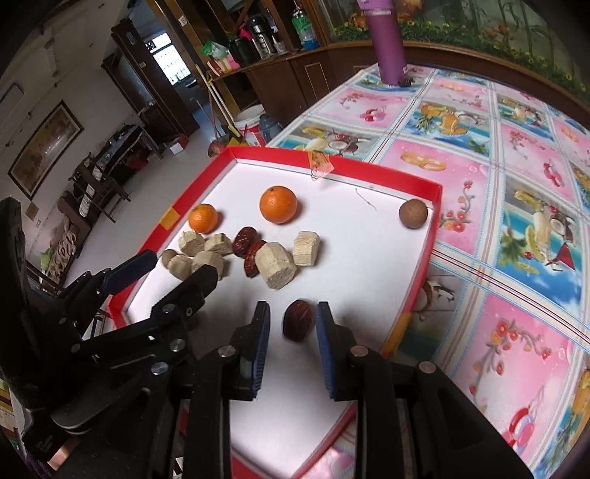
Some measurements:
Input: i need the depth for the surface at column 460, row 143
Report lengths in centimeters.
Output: 20.1 cm
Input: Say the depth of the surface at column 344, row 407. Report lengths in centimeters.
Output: 11.4 cm
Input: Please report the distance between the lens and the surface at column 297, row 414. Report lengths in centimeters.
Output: 11.9 cm
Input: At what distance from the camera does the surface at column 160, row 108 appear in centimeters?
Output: 259.4 cm
